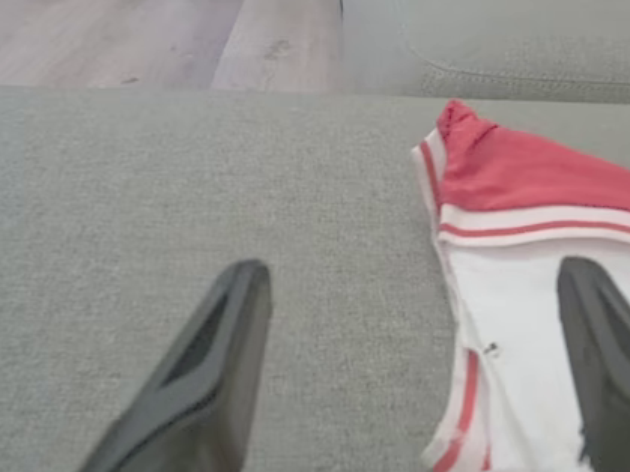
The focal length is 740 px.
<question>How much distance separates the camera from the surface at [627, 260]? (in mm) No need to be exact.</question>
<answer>249 millimeters</answer>
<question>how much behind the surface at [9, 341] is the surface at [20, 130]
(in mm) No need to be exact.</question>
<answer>140 millimeters</answer>
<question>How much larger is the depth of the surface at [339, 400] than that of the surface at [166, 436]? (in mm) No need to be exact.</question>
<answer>145 millimeters</answer>
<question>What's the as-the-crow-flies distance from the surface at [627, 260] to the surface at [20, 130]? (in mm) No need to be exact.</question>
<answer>296 millimeters</answer>
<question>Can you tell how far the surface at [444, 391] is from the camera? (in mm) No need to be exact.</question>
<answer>224 millimeters</answer>
